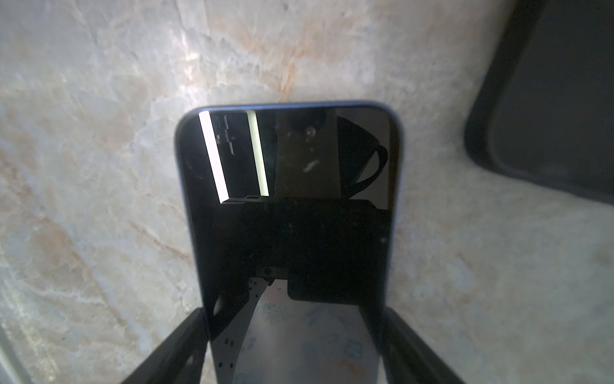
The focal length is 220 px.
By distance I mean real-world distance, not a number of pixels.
The direct distance between the spot at pixel (172, 125) and the spot at pixel (493, 30) works out to 105 millimeters.
The direct distance between the spot at pixel (130, 48) and the spot at pixel (44, 167) works out to 56 millimeters.
The direct distance between the spot at pixel (324, 351) and the spot at pixel (325, 373) works out to 12 millimeters.
From the lens, the spot at pixel (324, 351) is about 99 millimeters away.
The spot at pixel (130, 48) is at a depth of 69 millimeters.
From the lens, the spot at pixel (44, 167) is about 78 millimeters away.
